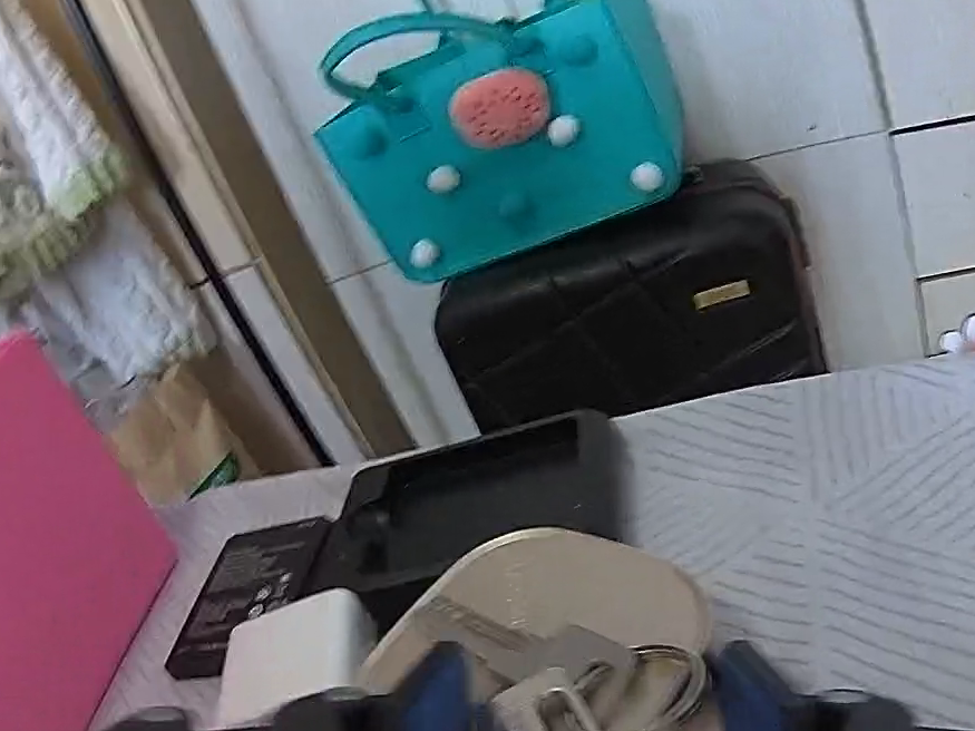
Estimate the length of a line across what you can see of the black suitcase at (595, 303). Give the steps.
True span: about 36.1 cm
Opposite edges: (437, 336), (807, 260)
Span in the image = sqrt((807 - 437)^2 + (336 - 260)^2) = 378 px
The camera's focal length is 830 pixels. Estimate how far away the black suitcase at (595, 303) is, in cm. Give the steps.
Distance = focal length * true span / span in the image = 830 * 36.1 / 378 = 79.3 cm
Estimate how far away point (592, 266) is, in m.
0.74
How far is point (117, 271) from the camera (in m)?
1.08
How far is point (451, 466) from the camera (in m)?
0.27
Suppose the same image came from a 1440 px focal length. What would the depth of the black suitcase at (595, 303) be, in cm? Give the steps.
Distance = focal length * true span / span in the image = 1440 * 36.1 / 378 = 137.5 cm
